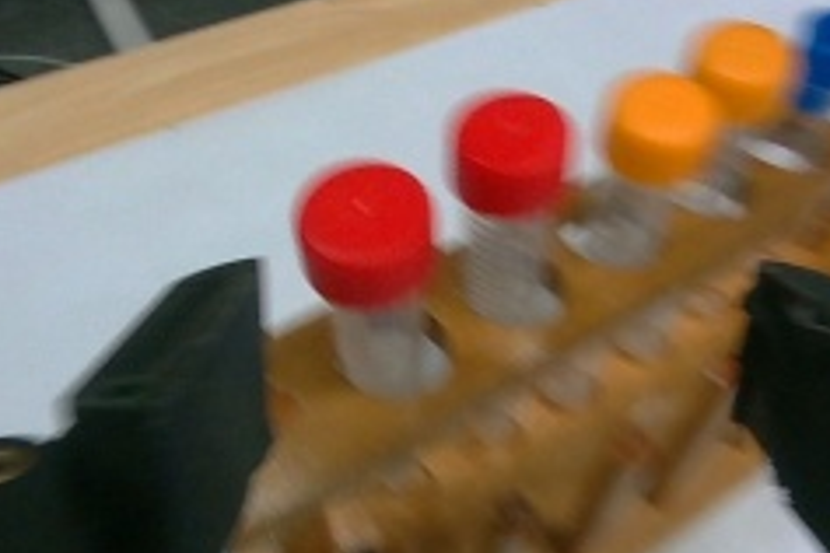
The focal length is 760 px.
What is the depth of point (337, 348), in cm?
14.2
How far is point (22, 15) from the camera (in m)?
1.501
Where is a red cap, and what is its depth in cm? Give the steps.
Location: (365, 218)
Edges: (360, 162), (372, 305)
Span in pixels = √((372 - 360)² + (305 - 162)²) = 144 px
Actual span ≈ 2.3 cm
Depth = focal length · actual span / span in pixels = 760 · 2.3 / 144 = 12.1 cm
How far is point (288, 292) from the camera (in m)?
0.274
